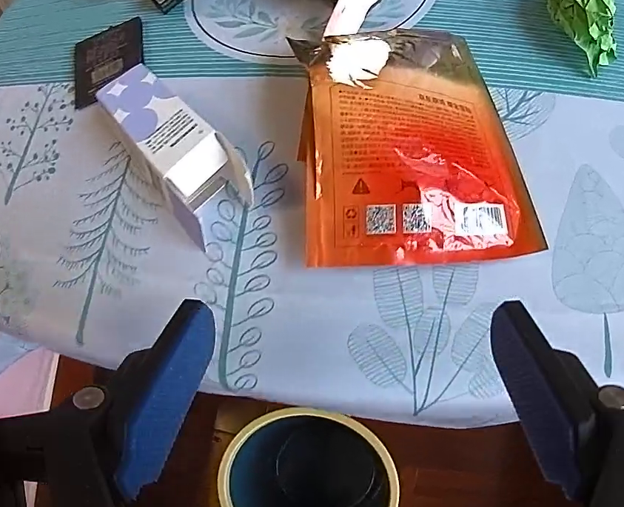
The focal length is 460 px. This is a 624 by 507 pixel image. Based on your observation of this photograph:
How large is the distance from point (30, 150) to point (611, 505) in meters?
0.357

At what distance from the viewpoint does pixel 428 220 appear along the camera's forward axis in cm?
20.5

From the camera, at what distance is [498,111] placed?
0.796ft

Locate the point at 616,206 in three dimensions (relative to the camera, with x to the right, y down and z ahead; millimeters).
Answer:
(167, -20, 211)

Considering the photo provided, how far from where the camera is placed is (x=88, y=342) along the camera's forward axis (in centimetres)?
22.5

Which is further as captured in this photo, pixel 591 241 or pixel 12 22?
pixel 12 22

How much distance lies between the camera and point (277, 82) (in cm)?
27.1

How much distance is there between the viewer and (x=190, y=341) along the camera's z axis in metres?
0.109

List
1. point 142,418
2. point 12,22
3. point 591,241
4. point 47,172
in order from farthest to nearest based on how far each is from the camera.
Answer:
point 12,22, point 47,172, point 591,241, point 142,418

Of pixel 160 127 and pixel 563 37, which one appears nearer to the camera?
pixel 160 127

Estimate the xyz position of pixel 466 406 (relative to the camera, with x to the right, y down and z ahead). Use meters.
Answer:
(0.069, 0.073, 0.195)

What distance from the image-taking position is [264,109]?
0.264 m

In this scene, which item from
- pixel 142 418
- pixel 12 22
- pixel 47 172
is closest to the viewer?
pixel 142 418

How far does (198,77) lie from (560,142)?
0.766 feet

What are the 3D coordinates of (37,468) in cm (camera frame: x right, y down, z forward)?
(-5.5, 4.5, 7.2)

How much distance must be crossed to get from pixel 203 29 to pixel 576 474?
33.5 cm

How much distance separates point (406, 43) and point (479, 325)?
0.165m

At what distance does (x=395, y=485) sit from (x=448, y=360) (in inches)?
17.11

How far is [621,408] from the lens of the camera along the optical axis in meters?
0.069

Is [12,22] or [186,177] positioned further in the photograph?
[12,22]

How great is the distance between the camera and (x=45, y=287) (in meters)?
0.241

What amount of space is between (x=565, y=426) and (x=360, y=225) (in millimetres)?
147

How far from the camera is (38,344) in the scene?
0.781 feet
